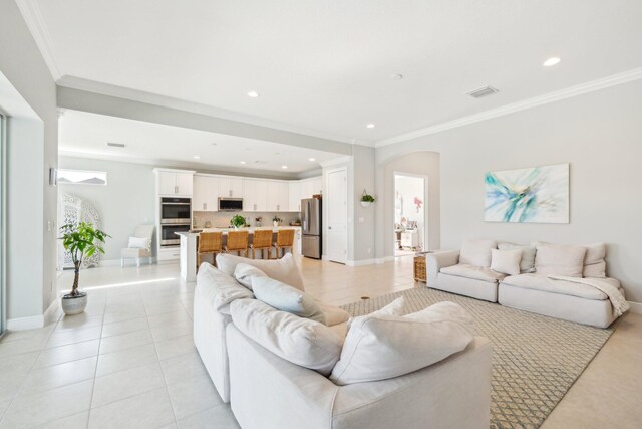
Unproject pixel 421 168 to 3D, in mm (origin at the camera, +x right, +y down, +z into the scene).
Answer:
(2769, -1267, 7988)

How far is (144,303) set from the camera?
400cm

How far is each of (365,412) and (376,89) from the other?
3.96 meters

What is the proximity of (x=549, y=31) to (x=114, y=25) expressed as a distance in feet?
13.3

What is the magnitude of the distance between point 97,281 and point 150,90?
3578 millimetres

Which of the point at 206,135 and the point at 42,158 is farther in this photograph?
the point at 206,135

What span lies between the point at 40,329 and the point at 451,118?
6.42 m

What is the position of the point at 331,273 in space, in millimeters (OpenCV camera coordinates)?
(220, 1235, 6070)

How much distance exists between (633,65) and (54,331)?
23.3 feet

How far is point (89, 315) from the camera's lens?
3.51 meters

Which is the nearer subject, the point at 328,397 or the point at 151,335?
the point at 328,397

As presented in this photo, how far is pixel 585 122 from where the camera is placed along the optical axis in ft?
12.9

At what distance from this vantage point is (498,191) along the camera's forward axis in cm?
477

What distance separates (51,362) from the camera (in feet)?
8.00

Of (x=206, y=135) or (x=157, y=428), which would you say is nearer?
(x=157, y=428)

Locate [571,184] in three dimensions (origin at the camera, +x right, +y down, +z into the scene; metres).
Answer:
(3.48, -0.42, 4.04)

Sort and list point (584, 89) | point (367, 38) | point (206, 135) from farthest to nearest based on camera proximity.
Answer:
point (206, 135)
point (584, 89)
point (367, 38)

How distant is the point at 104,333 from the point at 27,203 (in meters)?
1.60

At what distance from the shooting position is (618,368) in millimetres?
2326

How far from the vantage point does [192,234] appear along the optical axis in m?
5.25

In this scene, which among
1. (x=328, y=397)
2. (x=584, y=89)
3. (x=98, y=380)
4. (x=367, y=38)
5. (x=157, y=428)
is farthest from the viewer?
(x=584, y=89)

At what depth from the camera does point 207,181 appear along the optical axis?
327 inches

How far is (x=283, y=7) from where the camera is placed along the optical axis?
2455 mm
